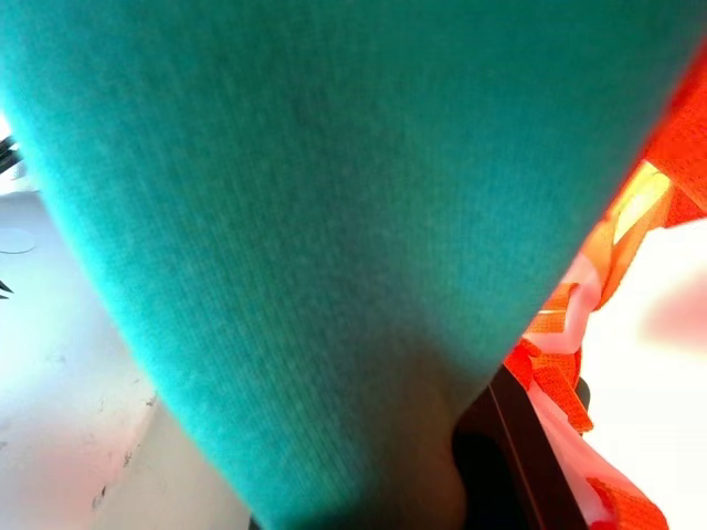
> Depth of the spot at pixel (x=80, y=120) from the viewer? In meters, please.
0.04
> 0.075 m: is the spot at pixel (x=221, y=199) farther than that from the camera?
no
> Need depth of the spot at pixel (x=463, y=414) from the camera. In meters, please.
0.06
